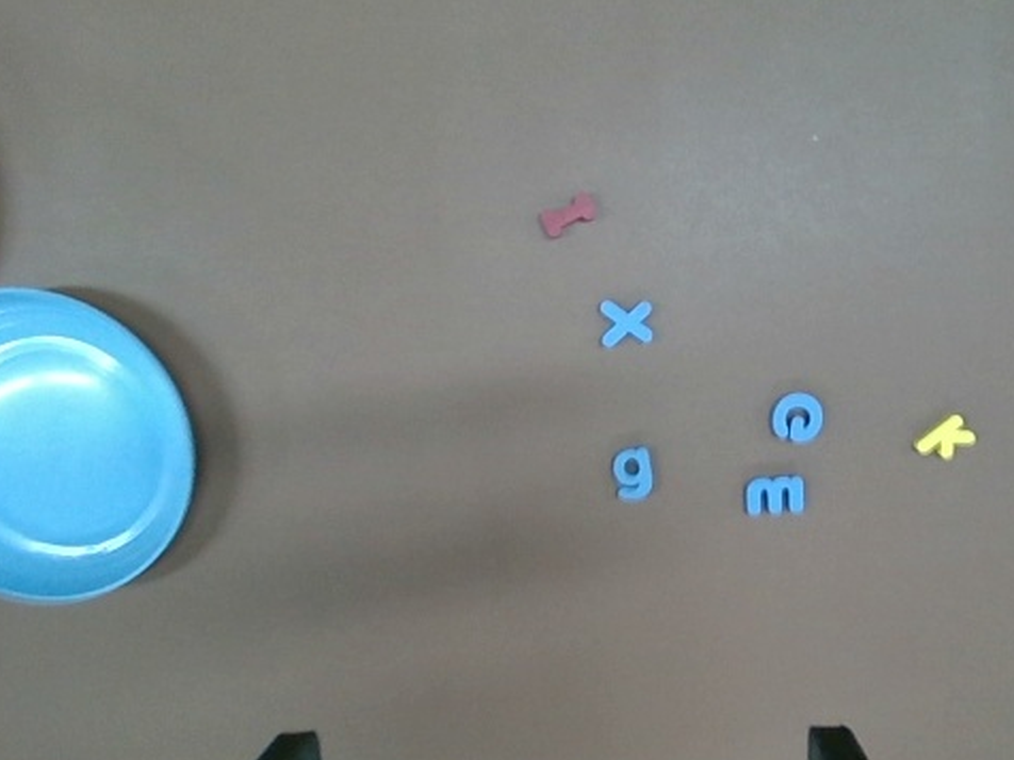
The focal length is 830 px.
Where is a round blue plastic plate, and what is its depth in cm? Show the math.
Location: (67, 454)
Opposite edges: (66, 296), (66, 601)
Span in pixels = 601 - 296 = 305 px
Real span: about 19.3 cm
Depth = focal length * real span / span in pixels = 830 * 19.3 / 305 = 52.5 cm
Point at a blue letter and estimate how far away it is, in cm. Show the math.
Location: (633, 471)
Opposite edges: (629, 450), (638, 500)
Span in pixels = sqrt((638 - 629)^2 + (500 - 450)^2) = 51 px
Real span: about 3.3 cm
Depth = focal length * real span / span in pixels = 830 * 3.3 / 51 = 53.7 cm
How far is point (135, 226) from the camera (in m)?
0.500
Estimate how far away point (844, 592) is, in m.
0.551
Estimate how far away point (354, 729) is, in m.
0.568
